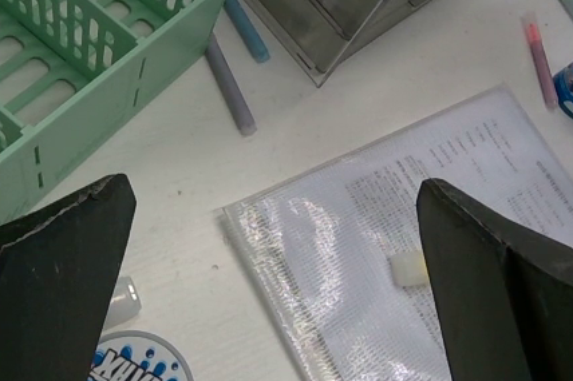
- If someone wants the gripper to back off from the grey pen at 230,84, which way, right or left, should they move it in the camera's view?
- right
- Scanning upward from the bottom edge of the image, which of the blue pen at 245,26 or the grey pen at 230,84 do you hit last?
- the blue pen
